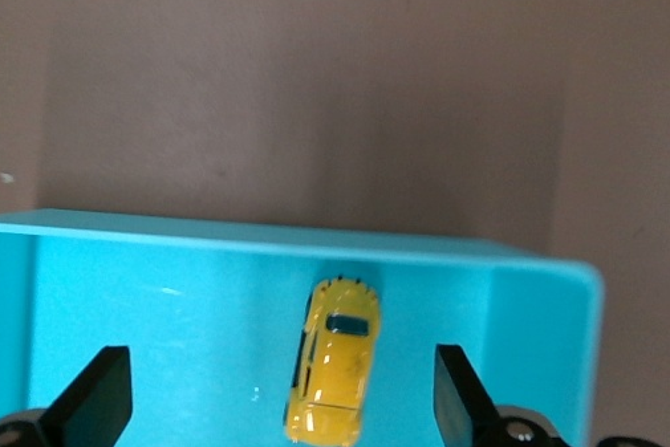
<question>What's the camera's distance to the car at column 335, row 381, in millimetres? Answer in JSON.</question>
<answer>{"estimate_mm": 284}</answer>
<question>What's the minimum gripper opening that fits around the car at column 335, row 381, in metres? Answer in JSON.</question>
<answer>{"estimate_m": 0.042}</answer>
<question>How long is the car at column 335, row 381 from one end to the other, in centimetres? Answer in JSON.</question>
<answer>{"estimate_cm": 9.4}</answer>
